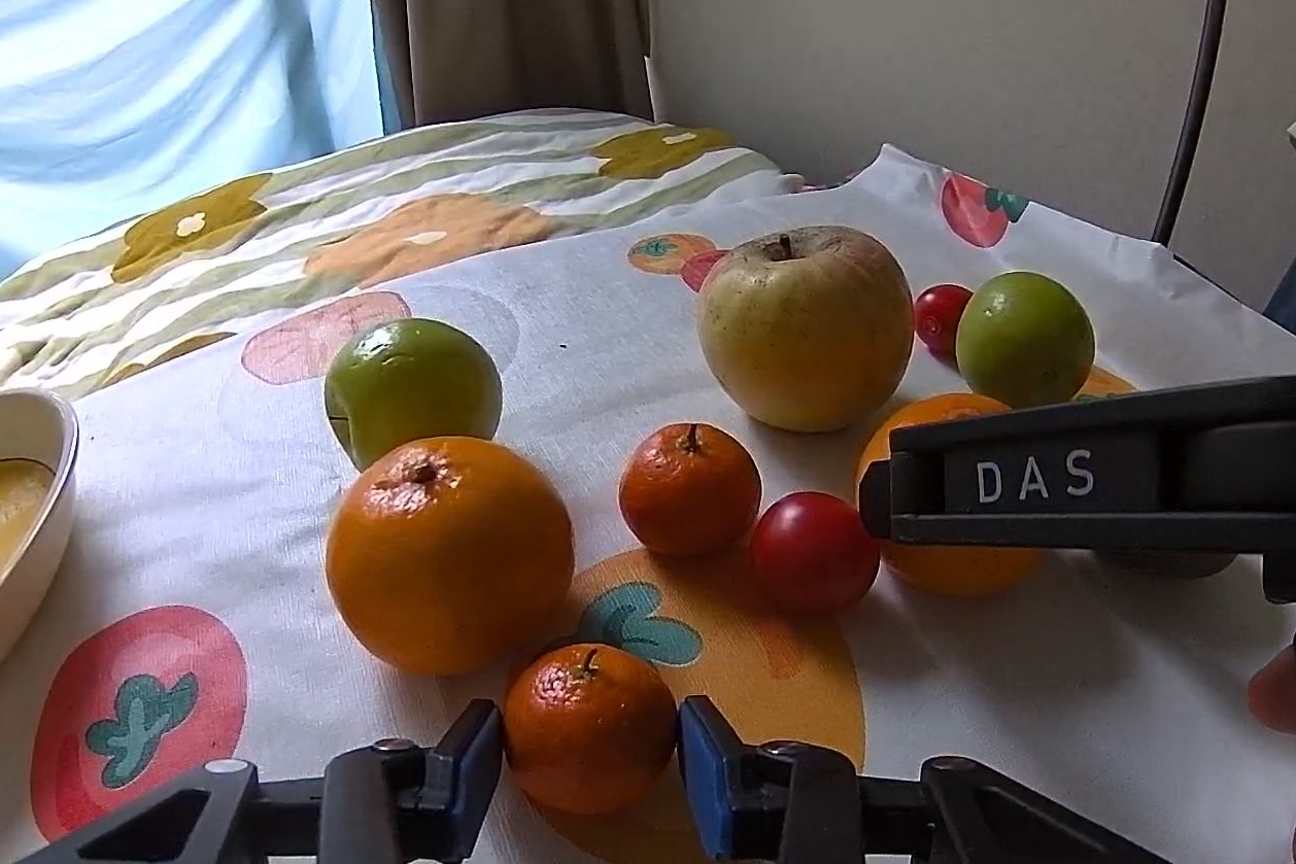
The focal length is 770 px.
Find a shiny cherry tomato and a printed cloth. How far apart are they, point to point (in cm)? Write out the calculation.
Shiny cherry tomato: pixel (814, 551), depth ≈ 18.4 cm
Printed cloth: pixel (1068, 705), depth ≈ 16.5 cm
Gap across the image ≈ 7.7 cm
Depth gap = 18.4 - 16.5 = 1.9 cm
Straight-line distance = √(gap across the image² + depth gap²) = √(7.7² + 1.9²) = 7.9 cm
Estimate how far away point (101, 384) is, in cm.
70.3
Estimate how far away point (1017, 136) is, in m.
0.710
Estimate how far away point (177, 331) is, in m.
0.729
